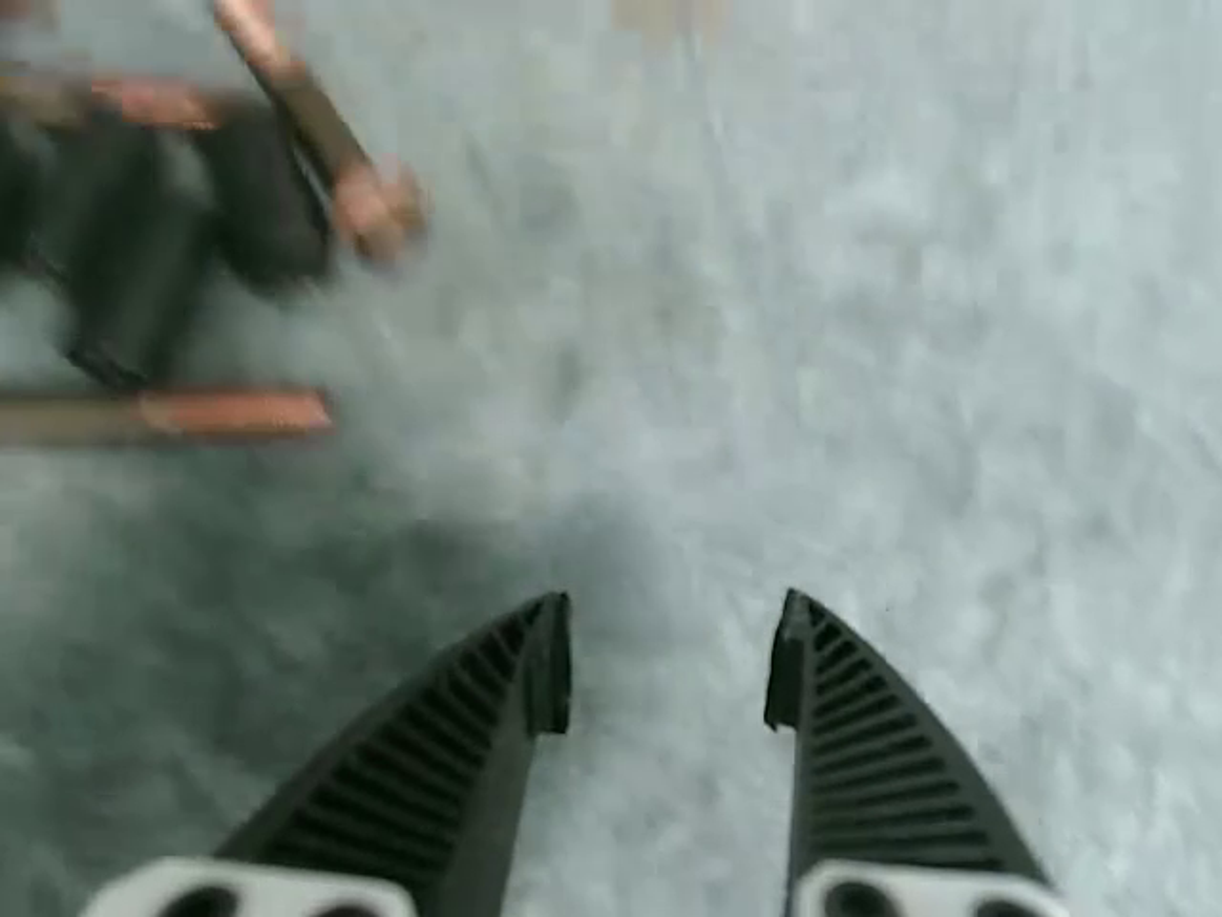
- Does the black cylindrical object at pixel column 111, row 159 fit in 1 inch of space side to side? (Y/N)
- Y
